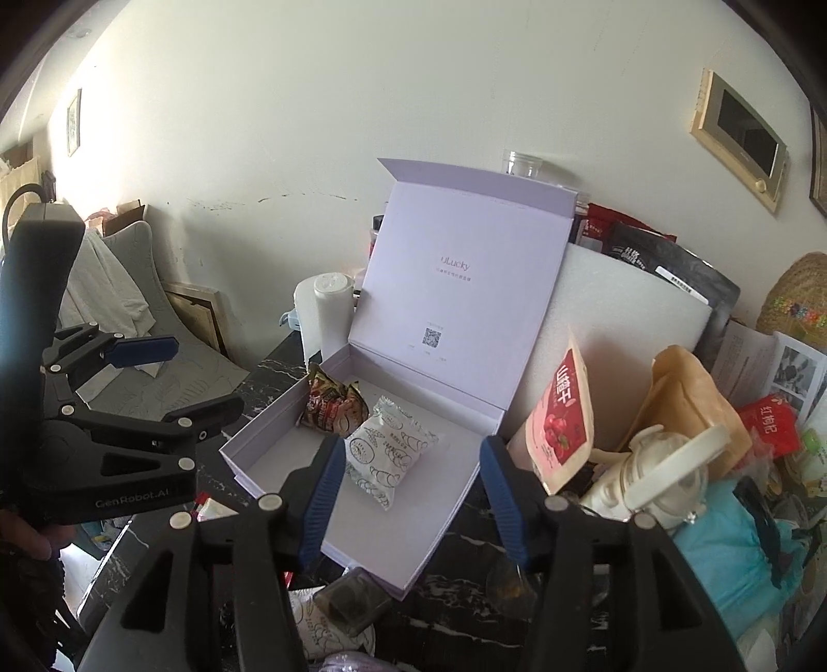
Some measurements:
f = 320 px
Prompt: Should a person facing the camera turn right to look at the red hawthorn pouch?
Response: no

Prompt: Stretching a string straight from the camera to each, which of the brown snack packet at pixel (333, 406) or the red hawthorn pouch needs more string?
Response: the brown snack packet

Prompt: If the white patterned packet at pixel (391, 455) is towed to the right on screen, is it being pulled toward the flip lid?
Response: yes

Prompt: With image x growing to the right, if the target is the white patterned packet at pixel (391, 455) and the gripper is at the flip lid, is the error (target x minus gripper x) positive or negative?
Response: negative

Prompt: Which is horizontally closer to the image's left edge, the brown snack packet at pixel (333, 406) or the red hawthorn pouch?
Response: the brown snack packet

Prompt: Is it correct to say that the white patterned packet at pixel (391, 455) sits nearer to the camera than the flip lid?
Response: no

